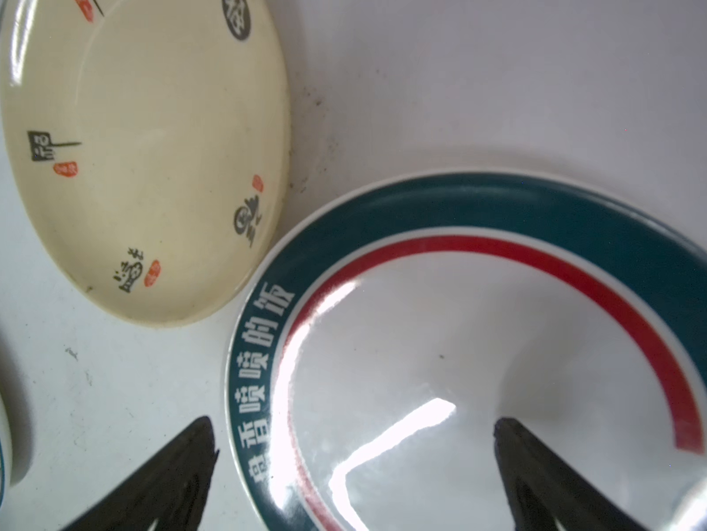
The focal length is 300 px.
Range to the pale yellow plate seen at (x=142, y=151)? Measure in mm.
Approximately 136 millimetres
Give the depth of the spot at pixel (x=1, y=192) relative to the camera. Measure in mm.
Approximately 176 millimetres
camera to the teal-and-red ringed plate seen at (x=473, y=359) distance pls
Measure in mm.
Approximately 109 millimetres
